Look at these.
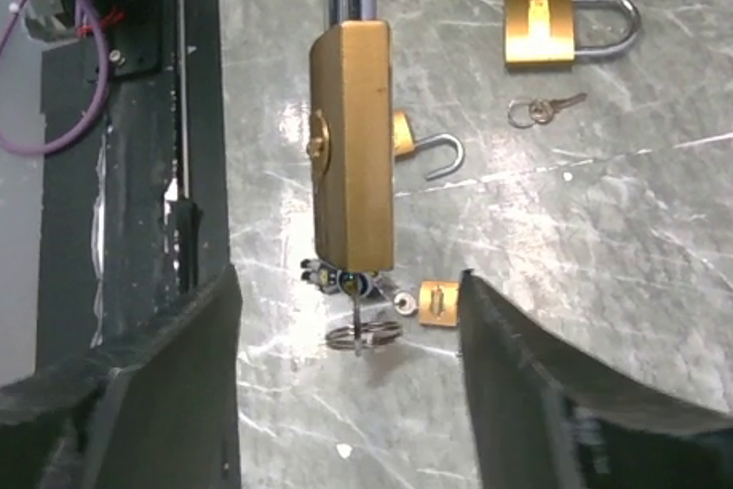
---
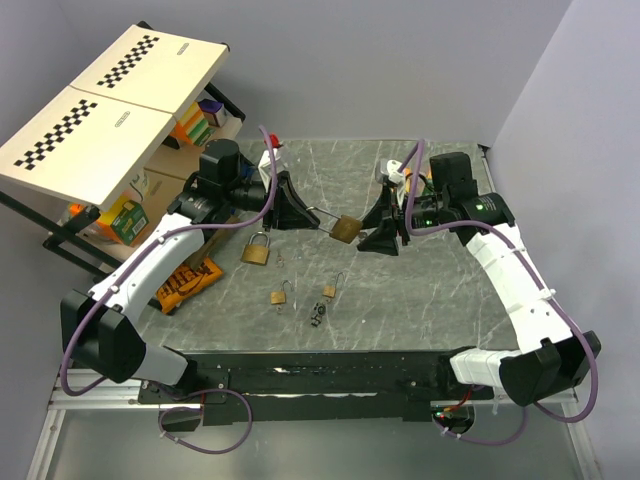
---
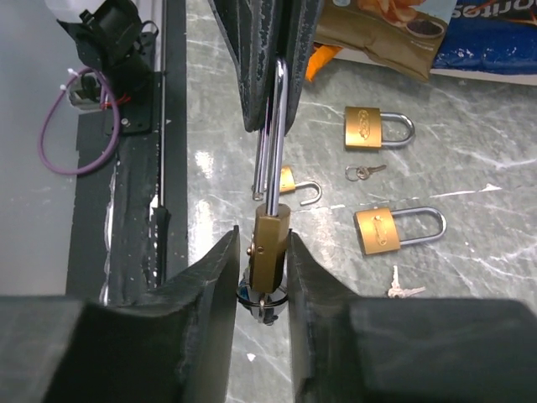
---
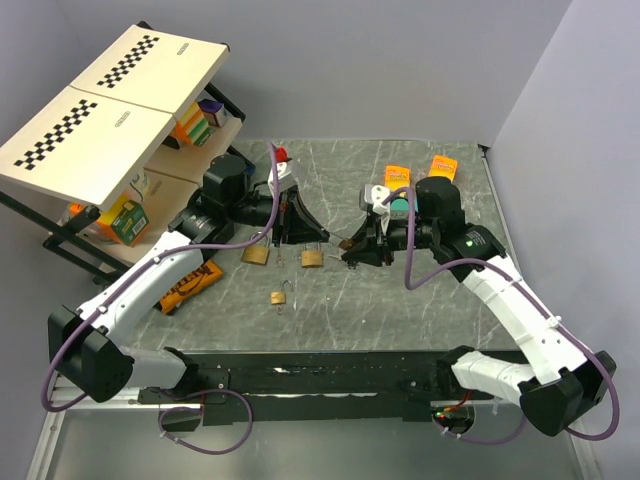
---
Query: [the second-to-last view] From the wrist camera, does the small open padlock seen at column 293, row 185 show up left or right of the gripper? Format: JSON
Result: {"result": "right"}
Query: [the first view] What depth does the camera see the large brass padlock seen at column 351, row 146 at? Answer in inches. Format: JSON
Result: {"result_in": 4.4}
